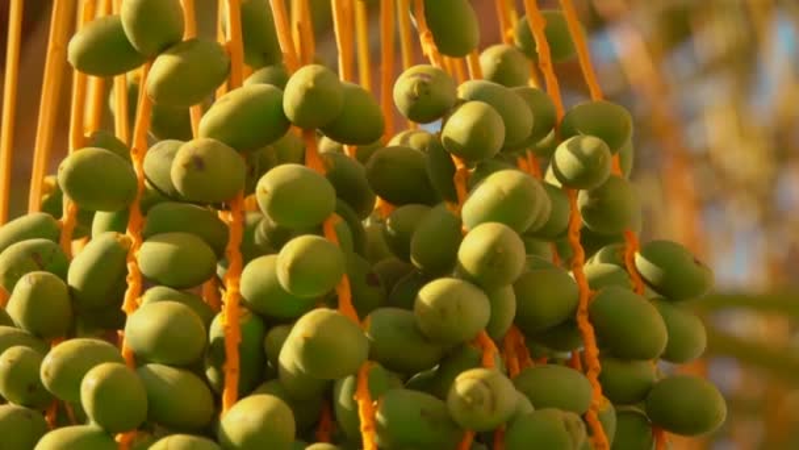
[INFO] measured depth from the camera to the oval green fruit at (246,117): 74.4 centimeters
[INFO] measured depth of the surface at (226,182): 73.2 centimeters
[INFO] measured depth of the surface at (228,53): 77.4 centimeters
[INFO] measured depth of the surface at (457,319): 70.4 centimeters
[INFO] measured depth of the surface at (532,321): 75.0 centimeters
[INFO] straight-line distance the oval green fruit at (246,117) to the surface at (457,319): 10.5 centimeters
